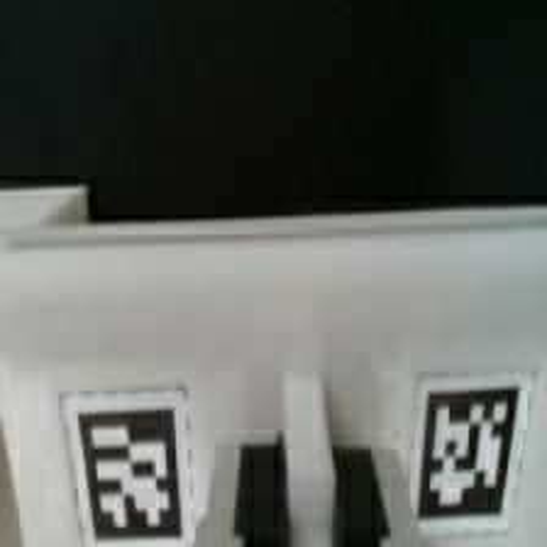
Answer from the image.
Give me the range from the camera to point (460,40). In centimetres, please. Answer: 12.1 centimetres.
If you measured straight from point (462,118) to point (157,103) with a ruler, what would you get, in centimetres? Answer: 9.7 centimetres.
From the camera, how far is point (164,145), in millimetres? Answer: 122 millimetres.
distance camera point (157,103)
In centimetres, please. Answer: 12.0 centimetres.
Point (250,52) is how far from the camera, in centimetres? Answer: 11.9 centimetres.
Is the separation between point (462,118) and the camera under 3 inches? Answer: No.
